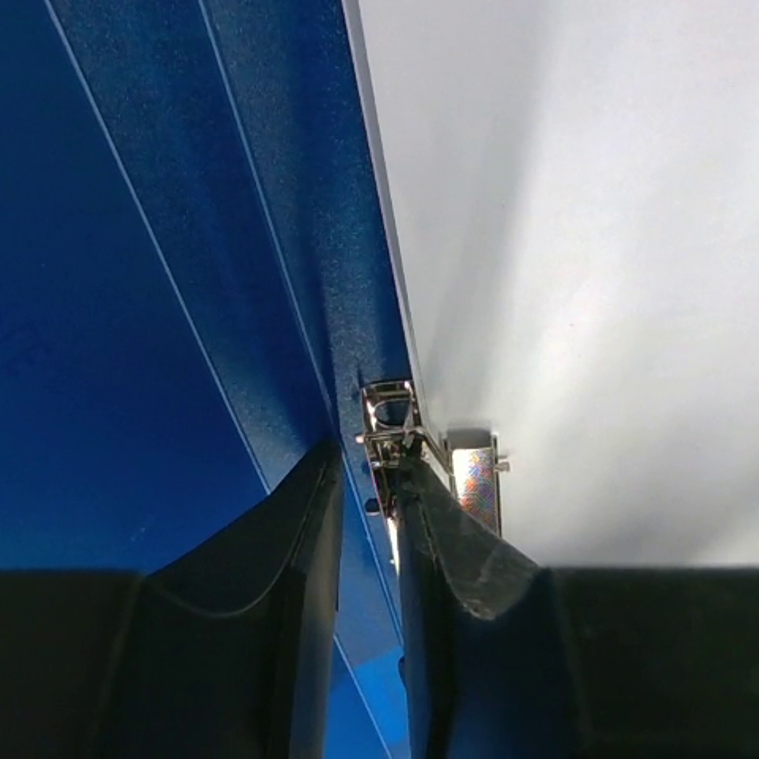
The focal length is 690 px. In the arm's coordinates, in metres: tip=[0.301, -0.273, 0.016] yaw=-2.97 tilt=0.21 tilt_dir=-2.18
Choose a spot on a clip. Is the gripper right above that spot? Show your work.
Clip: pixel (391, 427)
Going straight down, the gripper lands at: (372, 465)
Error right in the image ~ 0.004 m
Error up in the image ~ 0.015 m
Image right, in the arm's axes = (cos(yaw), sin(yaw)) = (cos(-2.97), sin(-2.97)) = (-0.985, -0.171)
Image up, in the arm's axes = (-sin(yaw), cos(yaw)) = (0.171, -0.985)
Move = error right * image right + error up * image up = 0.004 * (-0.985, -0.171) + 0.015 * (0.171, -0.985) = (-0.001, -0.015) m
New position = tip + move = (0.301, -0.273) + (-0.001, -0.015) = (0.300, -0.288) m
Distance to move = sqrt((-0.001)**2 + (-0.015)**2) = 0.015 m
Lined up (within 0.02 m)? 0.015 < 0.02, so yes
